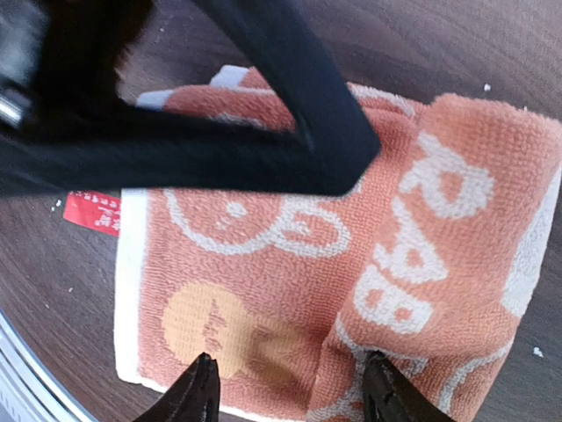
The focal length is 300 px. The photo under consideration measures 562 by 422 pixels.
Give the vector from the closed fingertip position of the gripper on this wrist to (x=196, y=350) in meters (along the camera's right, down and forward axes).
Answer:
(-0.038, 0.003, 0.016)

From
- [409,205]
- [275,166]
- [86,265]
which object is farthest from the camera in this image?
[86,265]

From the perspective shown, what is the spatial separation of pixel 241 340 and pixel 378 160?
8.3cm

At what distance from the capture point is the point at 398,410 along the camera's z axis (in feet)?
0.20

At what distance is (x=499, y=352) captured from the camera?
0.07 meters

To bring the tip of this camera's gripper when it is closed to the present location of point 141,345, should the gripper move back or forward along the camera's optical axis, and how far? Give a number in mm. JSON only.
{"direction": "forward", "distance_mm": 18}

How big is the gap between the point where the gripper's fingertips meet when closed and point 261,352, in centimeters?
1.7

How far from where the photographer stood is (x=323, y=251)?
0.333ft

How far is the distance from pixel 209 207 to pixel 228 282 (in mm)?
29

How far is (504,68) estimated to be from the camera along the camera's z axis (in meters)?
0.10

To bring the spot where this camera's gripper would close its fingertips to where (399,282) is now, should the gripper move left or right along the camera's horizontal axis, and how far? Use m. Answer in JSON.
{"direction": "right", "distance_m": 0.029}

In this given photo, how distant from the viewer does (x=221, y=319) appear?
0.352 feet

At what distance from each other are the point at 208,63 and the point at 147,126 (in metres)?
0.10

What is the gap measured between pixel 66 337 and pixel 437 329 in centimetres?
20.1

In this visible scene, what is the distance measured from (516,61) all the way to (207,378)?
0.18 metres

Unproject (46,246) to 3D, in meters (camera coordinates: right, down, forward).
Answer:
(-0.151, 0.024, 0.145)

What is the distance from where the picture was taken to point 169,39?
0.431 ft

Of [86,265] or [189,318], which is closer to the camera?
[189,318]

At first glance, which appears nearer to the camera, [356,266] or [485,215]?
[485,215]

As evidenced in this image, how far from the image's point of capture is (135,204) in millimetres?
111

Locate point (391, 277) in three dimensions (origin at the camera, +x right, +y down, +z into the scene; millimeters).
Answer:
(29, 19, 77)

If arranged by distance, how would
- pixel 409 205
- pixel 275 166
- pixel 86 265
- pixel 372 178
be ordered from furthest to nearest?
pixel 86 265
pixel 372 178
pixel 409 205
pixel 275 166

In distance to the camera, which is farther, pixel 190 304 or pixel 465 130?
pixel 190 304

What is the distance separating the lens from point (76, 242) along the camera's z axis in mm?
139

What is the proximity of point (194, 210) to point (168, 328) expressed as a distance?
51 mm

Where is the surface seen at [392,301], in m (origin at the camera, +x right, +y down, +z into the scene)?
(0.030, 0.026, 0.077)

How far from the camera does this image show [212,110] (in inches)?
3.72
